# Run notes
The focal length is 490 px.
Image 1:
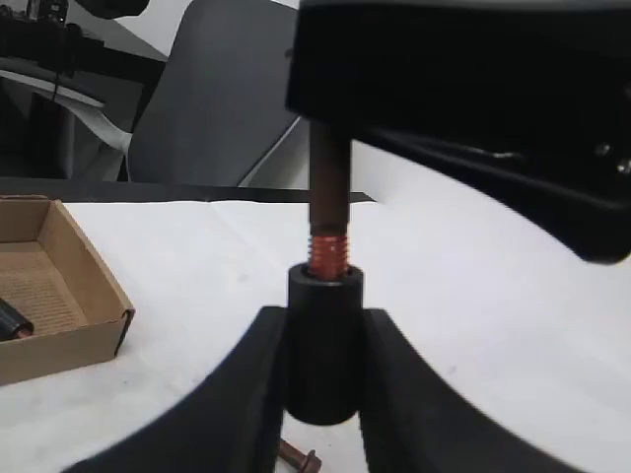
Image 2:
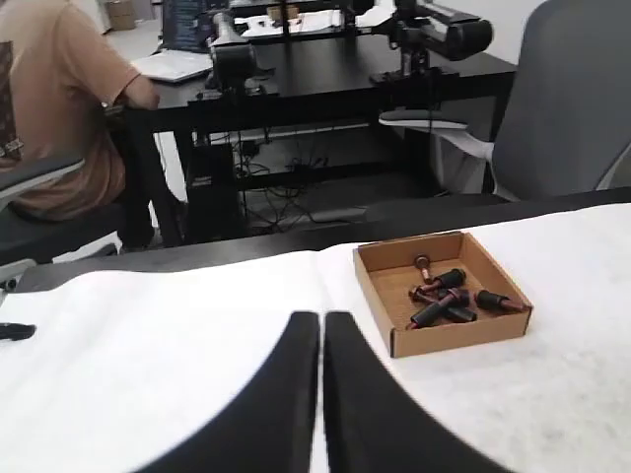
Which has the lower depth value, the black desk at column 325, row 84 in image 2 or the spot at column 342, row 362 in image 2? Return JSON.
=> {"result": "spot at column 342, row 362 in image 2"}
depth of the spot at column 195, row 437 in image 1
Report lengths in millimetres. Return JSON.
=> {"result_mm": 66}
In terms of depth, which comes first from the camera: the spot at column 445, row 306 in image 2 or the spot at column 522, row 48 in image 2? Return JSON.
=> {"result": "spot at column 445, row 306 in image 2"}
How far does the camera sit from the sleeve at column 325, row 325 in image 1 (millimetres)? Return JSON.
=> {"result_mm": 104}
